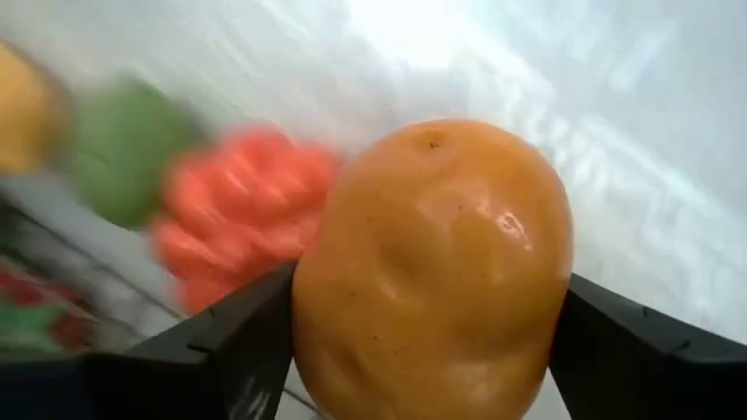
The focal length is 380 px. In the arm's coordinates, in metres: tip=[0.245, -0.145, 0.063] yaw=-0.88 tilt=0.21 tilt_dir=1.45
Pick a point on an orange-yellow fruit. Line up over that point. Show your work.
Orange-yellow fruit: pixel (432, 268)
Spot straight below the gripper: (414, 275)
Offset right in the image ≈ 0.005 m
Offset up in the image ≈ 0.015 m
Image right, in the arm's axes = (cos(yaw), sin(yaw)) = (cos(-0.88), sin(-0.88)) = (0.637, -0.771)
Image up, in the arm's axes = (-sin(yaw), cos(yaw)) = (0.771, 0.637)
Move = offset right * image right + offset up * image up = 0.005 * (0.637, -0.771) + 0.015 * (0.771, 0.637) = (0.015, 0.006) m
Target = tip + move = (0.245, -0.145) + (0.015, 0.006) = (0.260, -0.139) m
Distance to move = sqrt(0.015^2 + 0.006^2) = 0.016 m
Already lined up (within 0.02 m)? 0.016 < 0.02, so yes
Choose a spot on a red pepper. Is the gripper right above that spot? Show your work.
Red pepper: pixel (234, 222)
Spot straight below the gripper: (414, 275)
Offset right in the image ≈ -0.065 m
Offset up in the image ≈ 0.009 m
Image right, in the arm's axes = (cos(yaw), sin(yaw)) = (cos(-0.88), sin(-0.88)) = (0.637, -0.771)
Image up, in the arm's axes = (-sin(yaw), cos(yaw)) = (0.771, 0.637)
Move = offset right * image right + offset up * image up = -0.065 * (0.637, -0.771) + 0.009 * (0.771, 0.637) = (-0.034, 0.056) m
Target = tip + move = (0.245, -0.145) + (-0.034, 0.056) = (0.211, -0.089) m
Distance to move = sqrt((-0.034)^2 + 0.056^2) = 0.066 m
Lined up (within 0.02 m)? 0.066 >= 0.02, so no
